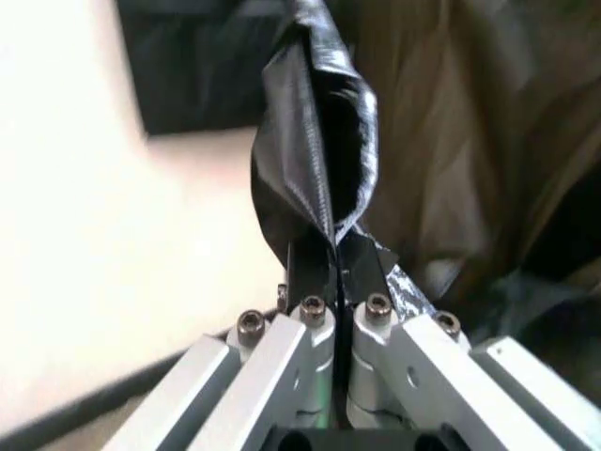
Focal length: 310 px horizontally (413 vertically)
**Would you say the spot at pixel <247, 266> or the spot at pixel <186, 85> is farther from the camera?**
The spot at pixel <247, 266>, I'd say.

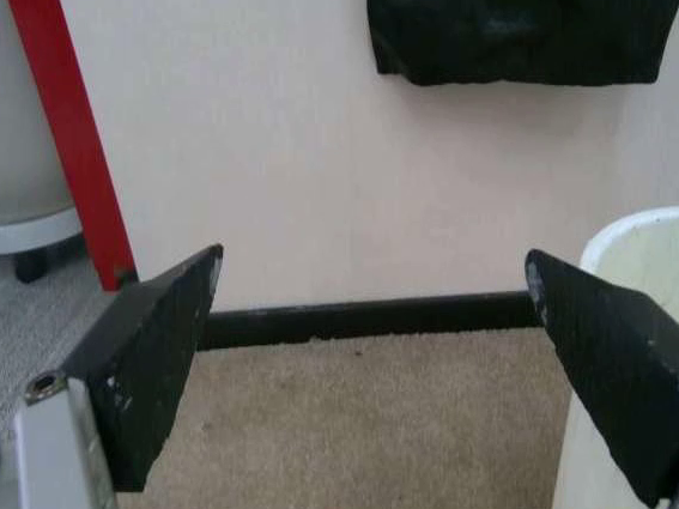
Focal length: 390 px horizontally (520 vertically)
**Would you say the spot at pixel <332, 58> or the spot at pixel <511, 289> is farther from the camera?**
The spot at pixel <511, 289>, I'd say.

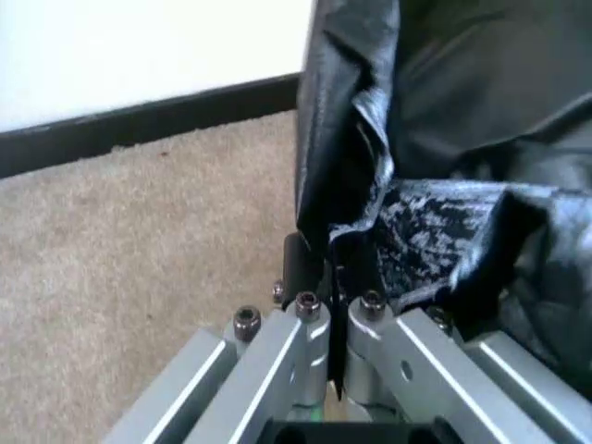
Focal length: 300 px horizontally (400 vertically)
**Would you say the spot at pixel <106, 262> or the spot at pixel <244, 131> is farther from the camera?**
The spot at pixel <244, 131>, I'd say.

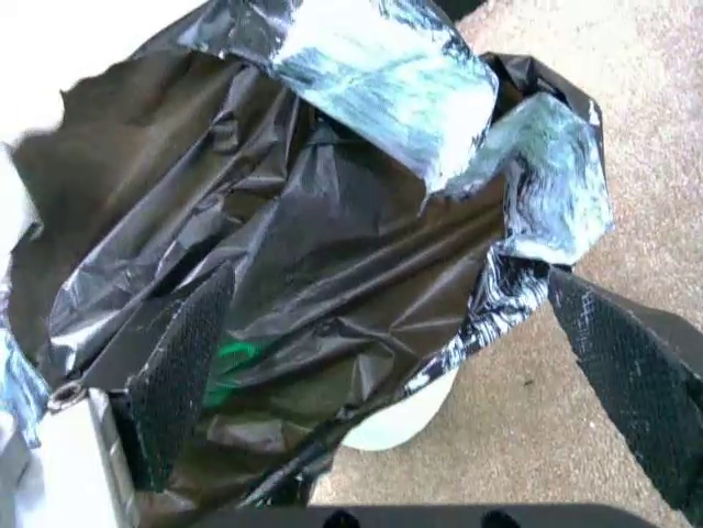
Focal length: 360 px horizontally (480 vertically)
**Would you say the spot at pixel <480, 378> or the spot at pixel <600, 419> is farther from the camera?**
The spot at pixel <480, 378>, I'd say.

